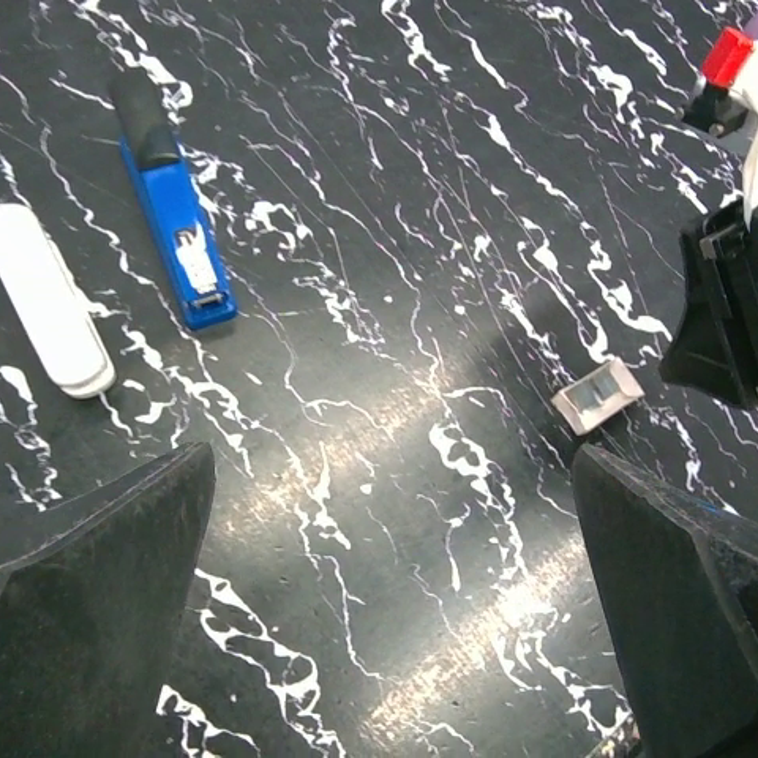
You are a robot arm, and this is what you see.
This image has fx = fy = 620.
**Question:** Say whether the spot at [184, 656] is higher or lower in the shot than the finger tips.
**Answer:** lower

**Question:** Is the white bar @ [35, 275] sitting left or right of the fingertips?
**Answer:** left

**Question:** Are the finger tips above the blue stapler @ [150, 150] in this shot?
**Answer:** no

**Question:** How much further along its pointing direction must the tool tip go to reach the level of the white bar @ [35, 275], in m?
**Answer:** around 0.171 m

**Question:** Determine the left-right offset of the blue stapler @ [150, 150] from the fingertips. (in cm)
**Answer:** 14.4 cm to the left

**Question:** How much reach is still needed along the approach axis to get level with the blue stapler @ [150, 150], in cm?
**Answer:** around 25.0 cm

